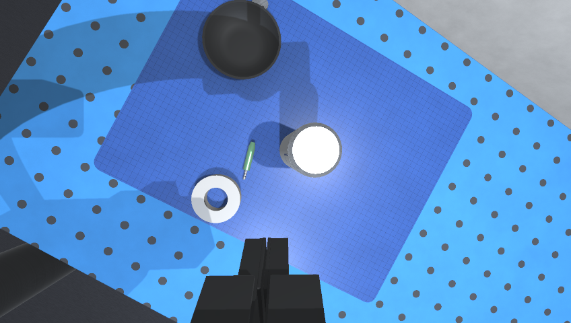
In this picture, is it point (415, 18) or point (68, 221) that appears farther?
point (415, 18)

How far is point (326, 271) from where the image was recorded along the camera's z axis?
15.32 inches

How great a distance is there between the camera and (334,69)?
0.378 metres

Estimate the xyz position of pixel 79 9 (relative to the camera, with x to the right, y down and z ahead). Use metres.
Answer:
(-0.277, -0.204, 0.347)

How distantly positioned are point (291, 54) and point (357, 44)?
99 mm

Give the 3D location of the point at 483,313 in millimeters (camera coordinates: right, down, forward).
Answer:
(319, 244, 416)

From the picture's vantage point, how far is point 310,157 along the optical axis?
0.802 ft

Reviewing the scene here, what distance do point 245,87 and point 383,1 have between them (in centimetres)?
24.0

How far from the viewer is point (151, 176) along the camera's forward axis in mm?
362

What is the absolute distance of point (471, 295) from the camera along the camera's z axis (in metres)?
0.413

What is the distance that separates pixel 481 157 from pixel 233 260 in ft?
1.350

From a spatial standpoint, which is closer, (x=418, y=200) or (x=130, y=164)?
(x=130, y=164)

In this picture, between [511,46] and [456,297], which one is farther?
[511,46]

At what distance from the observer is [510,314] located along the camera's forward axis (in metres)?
0.420

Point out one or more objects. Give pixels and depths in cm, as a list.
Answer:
- bowl (241,39): 36.1 cm
- plug (248,158): 36.3 cm
- can (312,150): 24.4 cm

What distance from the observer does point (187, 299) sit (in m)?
0.375

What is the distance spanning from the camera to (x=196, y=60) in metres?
0.361

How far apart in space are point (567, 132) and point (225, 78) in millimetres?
546
